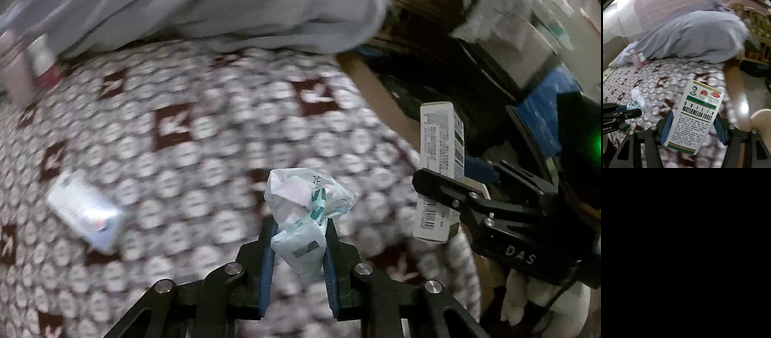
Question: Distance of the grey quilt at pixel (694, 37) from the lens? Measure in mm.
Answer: about 239 mm

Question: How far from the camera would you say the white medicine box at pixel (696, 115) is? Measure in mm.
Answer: about 87 mm

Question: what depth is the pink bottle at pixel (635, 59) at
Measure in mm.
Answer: about 493 mm

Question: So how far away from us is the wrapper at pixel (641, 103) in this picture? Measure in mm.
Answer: about 133 mm

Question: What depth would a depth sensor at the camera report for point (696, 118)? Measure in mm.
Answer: about 86 mm

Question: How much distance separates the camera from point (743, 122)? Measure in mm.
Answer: about 137 mm

